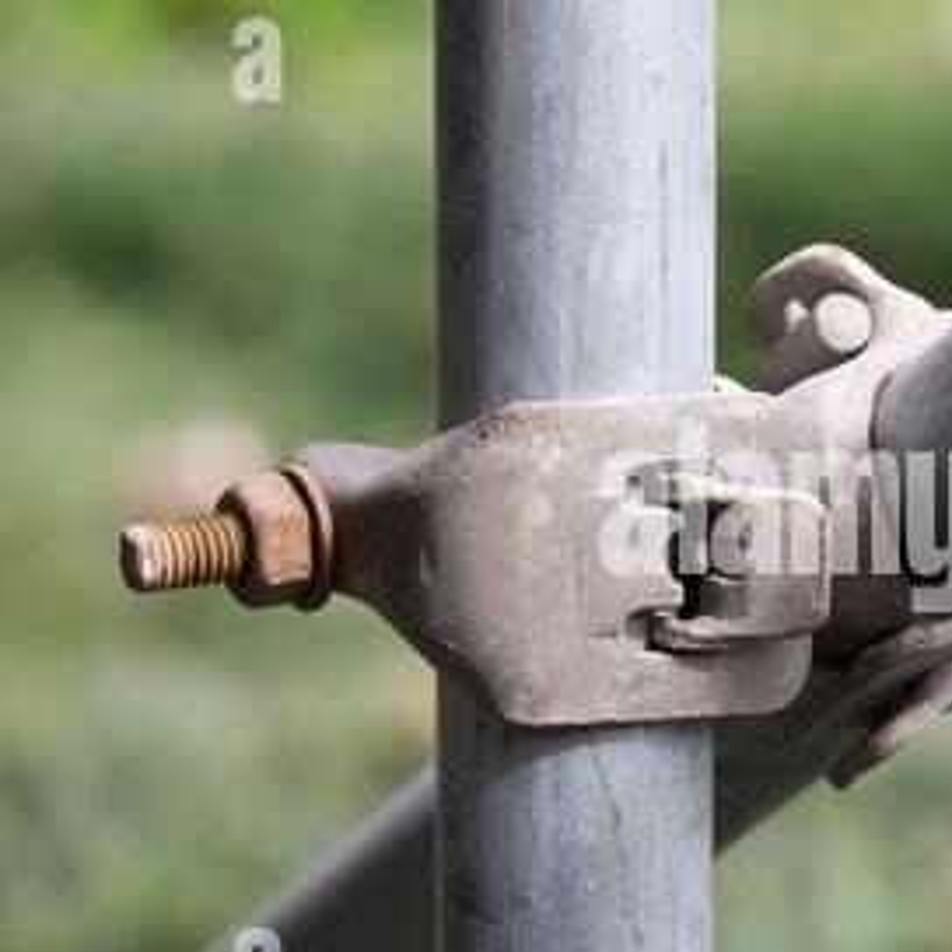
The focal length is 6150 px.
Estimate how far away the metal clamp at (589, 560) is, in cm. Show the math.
Edge pixels: (316, 557), (825, 530)
Physical size ≈ 9.1 cm
Size in the image = √((825 - 316)² + (557 - 530)²) = 510 px
Distance from the camera = focal length · physical size / size in the image = 6150 · 9.1 / 510 = 109.7 cm
